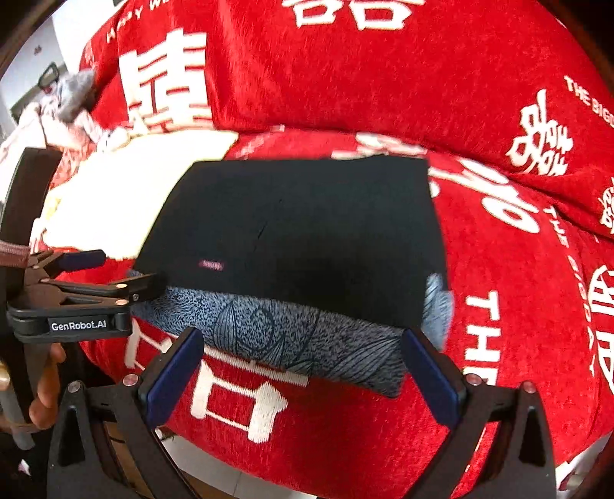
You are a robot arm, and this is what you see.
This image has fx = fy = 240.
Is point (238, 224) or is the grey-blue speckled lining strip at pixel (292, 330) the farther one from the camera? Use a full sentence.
Comparing point (238, 224) with the grey-blue speckled lining strip at pixel (292, 330), the object at greater depth is point (238, 224).
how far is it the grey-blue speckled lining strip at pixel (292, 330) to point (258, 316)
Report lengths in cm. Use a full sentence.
The distance separating the grey-blue speckled lining strip at pixel (292, 330) and point (258, 316) is roughly 2.2 cm.
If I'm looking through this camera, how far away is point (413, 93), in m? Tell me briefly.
Along the camera's viewing axis, point (413, 93) is 0.280 m out.
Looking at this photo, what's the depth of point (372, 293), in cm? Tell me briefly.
In camera coordinates, point (372, 293) has a depth of 13.5 cm.
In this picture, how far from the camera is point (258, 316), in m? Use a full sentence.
Relative to the camera, point (258, 316) sits at a depth of 0.138 m.
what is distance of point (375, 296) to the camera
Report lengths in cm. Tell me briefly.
The camera is separated from point (375, 296) by 13.4 cm.
